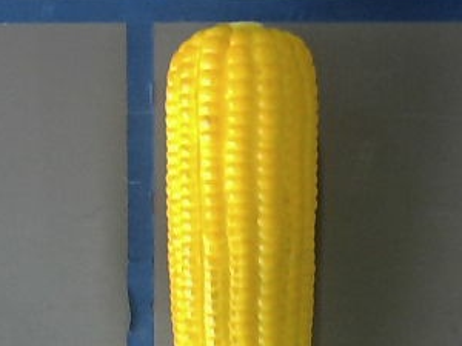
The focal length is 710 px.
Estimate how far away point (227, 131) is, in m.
0.225
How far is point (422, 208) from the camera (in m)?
0.265
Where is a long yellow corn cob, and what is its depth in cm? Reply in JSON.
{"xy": [241, 77], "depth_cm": 22.2}
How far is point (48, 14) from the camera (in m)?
0.261
